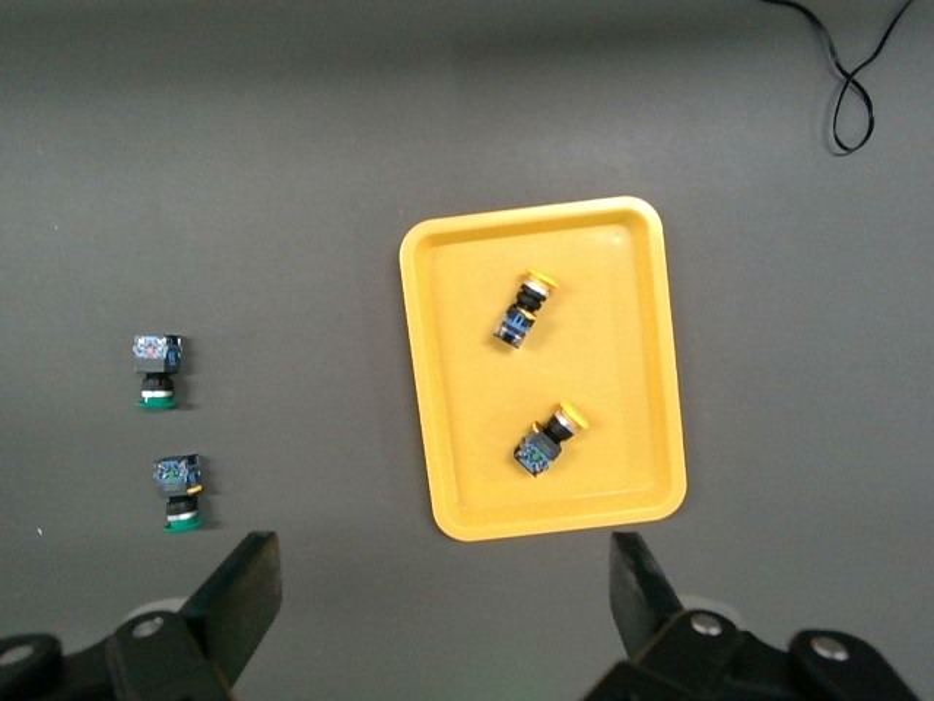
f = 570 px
Quick check: width of the yellow tray?
roughly 26.3 centimetres
I want to know how far the yellow tray is from the camera.
roughly 59.8 centimetres
